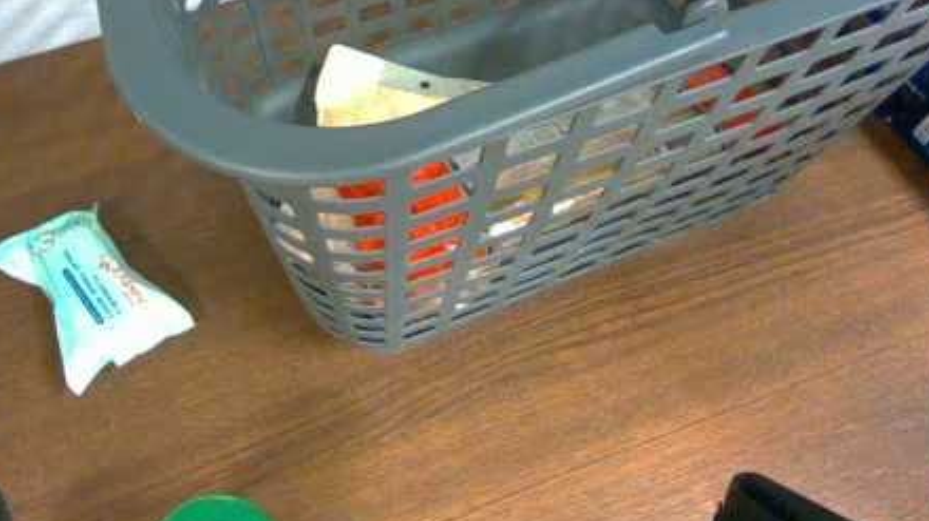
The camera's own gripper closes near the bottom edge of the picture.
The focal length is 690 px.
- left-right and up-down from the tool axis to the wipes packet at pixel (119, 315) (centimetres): left: 17; down: 15
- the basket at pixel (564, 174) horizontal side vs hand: right
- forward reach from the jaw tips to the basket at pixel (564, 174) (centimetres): 19
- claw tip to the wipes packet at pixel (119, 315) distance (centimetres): 39
